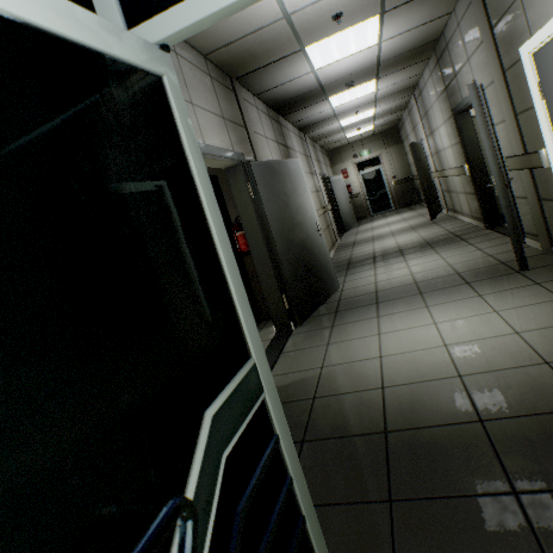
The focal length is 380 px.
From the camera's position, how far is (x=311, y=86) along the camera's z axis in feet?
20.7

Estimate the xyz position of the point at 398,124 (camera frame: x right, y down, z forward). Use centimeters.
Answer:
(476, -605, 1472)

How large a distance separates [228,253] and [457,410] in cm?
182

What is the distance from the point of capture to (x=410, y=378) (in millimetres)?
2813

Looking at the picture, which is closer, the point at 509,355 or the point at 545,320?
the point at 509,355

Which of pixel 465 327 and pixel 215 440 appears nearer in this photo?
pixel 215 440

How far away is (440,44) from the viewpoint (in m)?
6.06

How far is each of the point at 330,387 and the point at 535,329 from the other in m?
1.56

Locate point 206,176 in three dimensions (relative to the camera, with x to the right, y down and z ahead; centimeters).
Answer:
(-23, -33, 120)

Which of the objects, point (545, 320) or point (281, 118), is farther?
point (281, 118)

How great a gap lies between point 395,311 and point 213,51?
3.46m

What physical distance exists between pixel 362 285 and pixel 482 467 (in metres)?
3.90

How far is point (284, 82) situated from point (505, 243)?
4022 millimetres

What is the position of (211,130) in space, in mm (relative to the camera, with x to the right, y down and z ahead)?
(-668, -1490, 3689)

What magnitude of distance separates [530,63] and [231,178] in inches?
123

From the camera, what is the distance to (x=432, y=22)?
16.8 ft

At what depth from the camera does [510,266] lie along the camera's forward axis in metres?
4.52

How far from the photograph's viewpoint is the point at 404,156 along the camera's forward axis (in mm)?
15624

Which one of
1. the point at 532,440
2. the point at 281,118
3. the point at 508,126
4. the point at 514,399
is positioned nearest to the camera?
the point at 532,440

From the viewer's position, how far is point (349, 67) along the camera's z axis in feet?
19.5

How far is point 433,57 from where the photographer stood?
6.73 meters

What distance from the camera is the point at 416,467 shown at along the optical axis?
2.00m

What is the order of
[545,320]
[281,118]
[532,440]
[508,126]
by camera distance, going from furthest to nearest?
[281,118], [508,126], [545,320], [532,440]
